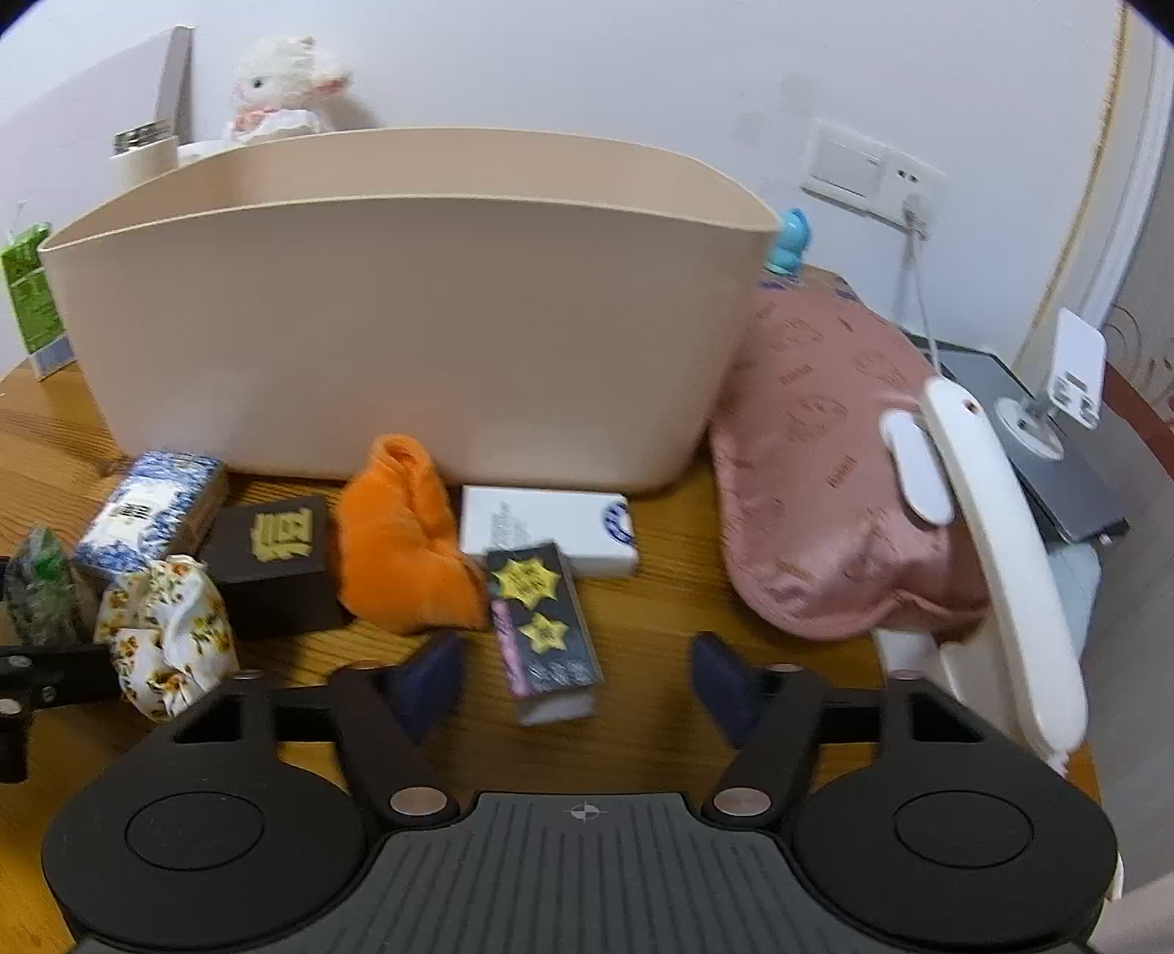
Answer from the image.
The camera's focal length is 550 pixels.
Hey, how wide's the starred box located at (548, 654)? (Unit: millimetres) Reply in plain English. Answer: The real-world width of the starred box located at (548, 654) is close to 24 mm.
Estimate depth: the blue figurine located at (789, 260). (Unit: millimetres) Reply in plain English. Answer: The distance between the lens and the blue figurine located at (789, 260) is 476 mm.
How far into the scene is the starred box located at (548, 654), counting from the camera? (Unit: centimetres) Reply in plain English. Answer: The camera sees the starred box located at (548, 654) at a depth of 14.1 cm.
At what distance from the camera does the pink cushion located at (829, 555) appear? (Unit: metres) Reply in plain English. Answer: The pink cushion located at (829, 555) sits 0.156 m from the camera.
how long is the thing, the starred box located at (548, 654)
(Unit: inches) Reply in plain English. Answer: The real-world length of the starred box located at (548, 654) comes to approximately 2.0 in.
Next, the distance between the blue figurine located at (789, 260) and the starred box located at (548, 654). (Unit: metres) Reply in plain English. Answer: The distance from the blue figurine located at (789, 260) to the starred box located at (548, 654) is 0.490 m.
